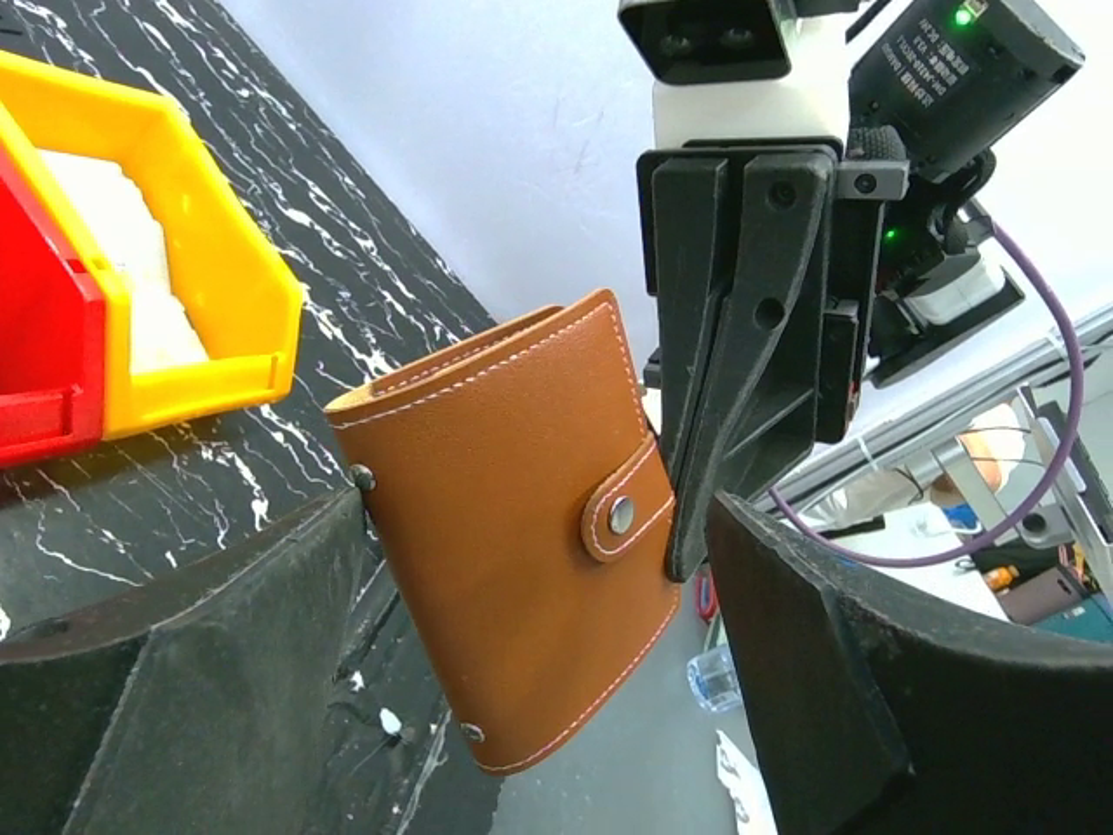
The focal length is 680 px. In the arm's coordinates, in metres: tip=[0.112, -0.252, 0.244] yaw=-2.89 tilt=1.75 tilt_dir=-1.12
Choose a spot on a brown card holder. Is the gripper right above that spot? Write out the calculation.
Brown card holder: pixel (519, 500)
Going straight down, the gripper lands at: (516, 518)
Error right in the picture ~ -0.001 m
Error up in the picture ~ 0.003 m
Picture right, in the arm's axes = (cos(yaw), sin(yaw)) = (cos(-2.89), sin(-2.89)) = (-0.969, -0.249)
Picture up, in the arm's axes = (-sin(yaw), cos(yaw)) = (0.249, -0.969)
Move = error right * picture right + error up * picture up = -0.001 * (-0.969, -0.249) + 0.003 * (0.249, -0.969) = (0.002, -0.003) m
New position = tip + move = (0.112, -0.252) + (0.002, -0.003) = (0.114, -0.255) m
Length of the move = sqrt(0.002**2 + (-0.003)**2) = 0.004 m
Lined up (within 0.02 m)? 0.004 < 0.02, so yes
